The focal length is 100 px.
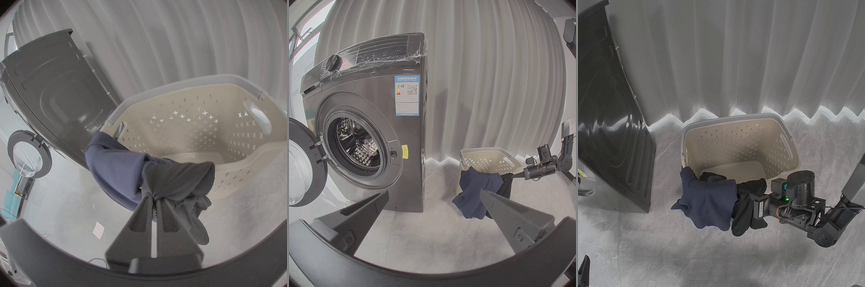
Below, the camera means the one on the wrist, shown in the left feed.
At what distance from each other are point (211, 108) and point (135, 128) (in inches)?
10.67

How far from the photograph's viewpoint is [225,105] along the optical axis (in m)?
0.22

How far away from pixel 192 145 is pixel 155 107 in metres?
0.26

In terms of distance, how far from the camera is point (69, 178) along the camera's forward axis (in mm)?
850

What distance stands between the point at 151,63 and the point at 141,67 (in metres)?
0.07

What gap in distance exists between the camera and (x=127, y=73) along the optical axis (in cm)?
57.5

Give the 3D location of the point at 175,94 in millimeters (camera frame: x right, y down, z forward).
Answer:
(94, -150, 266)

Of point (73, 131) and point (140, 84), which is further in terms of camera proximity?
point (140, 84)

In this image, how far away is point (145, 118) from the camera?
361mm

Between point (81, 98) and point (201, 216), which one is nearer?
point (201, 216)

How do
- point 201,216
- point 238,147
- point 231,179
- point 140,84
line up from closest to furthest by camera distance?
point 231,179 < point 238,147 < point 201,216 < point 140,84

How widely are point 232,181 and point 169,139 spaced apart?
310mm

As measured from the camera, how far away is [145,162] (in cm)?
13.8

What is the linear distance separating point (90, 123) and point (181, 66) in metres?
0.53

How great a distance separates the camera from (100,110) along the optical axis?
0.49m

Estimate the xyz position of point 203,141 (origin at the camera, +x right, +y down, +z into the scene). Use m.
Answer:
(0.262, -0.011, 0.380)

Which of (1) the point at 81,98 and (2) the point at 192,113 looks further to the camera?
(1) the point at 81,98

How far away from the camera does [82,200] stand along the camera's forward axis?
59.1cm

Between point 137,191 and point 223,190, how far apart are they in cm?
22.7

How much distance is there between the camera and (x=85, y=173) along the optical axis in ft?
2.55

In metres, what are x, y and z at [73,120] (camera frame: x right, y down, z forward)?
(-0.309, -0.098, 0.369)

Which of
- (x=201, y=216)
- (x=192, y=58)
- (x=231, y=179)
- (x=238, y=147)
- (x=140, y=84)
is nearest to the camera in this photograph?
(x=231, y=179)

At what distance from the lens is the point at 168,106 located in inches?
11.92
